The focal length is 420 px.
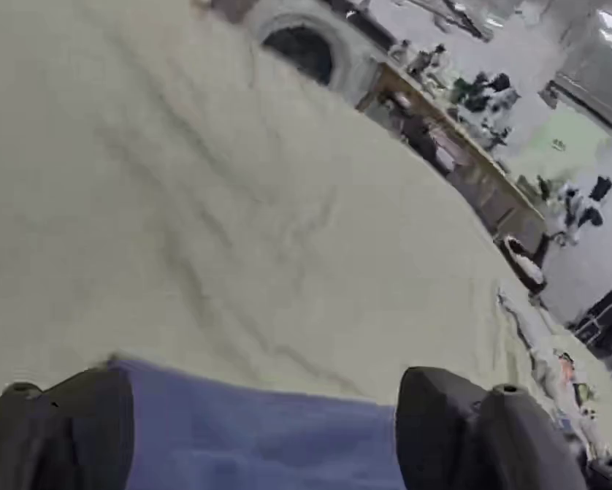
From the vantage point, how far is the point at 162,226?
1.034 feet

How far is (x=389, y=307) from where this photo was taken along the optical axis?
1.680 ft

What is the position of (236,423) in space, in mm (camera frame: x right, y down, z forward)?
(-41, 115, 250)

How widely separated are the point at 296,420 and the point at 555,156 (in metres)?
5.75

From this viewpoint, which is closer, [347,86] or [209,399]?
[209,399]

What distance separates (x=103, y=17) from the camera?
1.531ft

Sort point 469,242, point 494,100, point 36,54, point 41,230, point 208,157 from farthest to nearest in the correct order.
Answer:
point 494,100 > point 469,242 > point 208,157 > point 36,54 > point 41,230

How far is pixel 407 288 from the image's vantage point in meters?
0.59

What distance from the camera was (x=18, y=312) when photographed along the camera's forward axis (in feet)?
0.62

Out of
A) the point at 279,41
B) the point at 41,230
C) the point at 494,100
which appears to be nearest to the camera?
the point at 41,230

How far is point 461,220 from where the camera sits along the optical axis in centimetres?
121.1

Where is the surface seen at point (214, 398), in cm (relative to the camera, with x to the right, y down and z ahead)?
(-5.6, 9.8, 25.0)

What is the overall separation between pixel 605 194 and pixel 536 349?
4.05m

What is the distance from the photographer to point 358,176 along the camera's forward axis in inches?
30.15

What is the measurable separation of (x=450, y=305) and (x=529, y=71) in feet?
23.98

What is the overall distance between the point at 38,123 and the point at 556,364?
3.099 feet

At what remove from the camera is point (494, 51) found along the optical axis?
20.835 feet

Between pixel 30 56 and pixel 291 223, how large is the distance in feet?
1.08

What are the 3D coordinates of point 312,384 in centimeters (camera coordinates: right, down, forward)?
(0.7, 11.3, 32.8)

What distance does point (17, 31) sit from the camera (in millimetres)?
310

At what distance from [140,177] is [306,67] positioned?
1522mm

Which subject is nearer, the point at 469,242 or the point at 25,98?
the point at 25,98

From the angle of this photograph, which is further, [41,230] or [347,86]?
[347,86]
